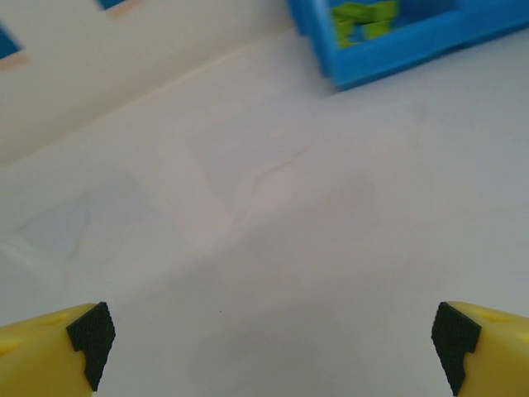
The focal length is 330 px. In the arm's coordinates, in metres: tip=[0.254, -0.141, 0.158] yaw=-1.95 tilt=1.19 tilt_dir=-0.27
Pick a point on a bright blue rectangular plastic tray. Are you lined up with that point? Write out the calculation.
Bright blue rectangular plastic tray: pixel (432, 28)
Going straight down, the gripper lands: below the picture
Gap right in the picture ≈ 0.152 m
Gap up in the picture ≈ 0.315 m
Picture right, in the arm's axes = (cos(yaw), sin(yaw)) = (cos(-1.95), sin(-1.95)) = (-0.370, -0.929)
Picture up, in the arm's axes = (-sin(yaw), cos(yaw)) = (0.929, -0.370)
Move = gap right × picture right + gap up × picture up = 0.152 × (-0.370, -0.929) + 0.315 × (0.929, -0.370) = (0.236, -0.258) m
Target = tip + move = (0.254, -0.141) + (0.236, -0.258) = (0.490, -0.399) m
Length of the move = √(0.236² + (-0.258)²) = 0.350 m
Lined up (within 0.02 m)? 0.350 ≥ 0.02, so no
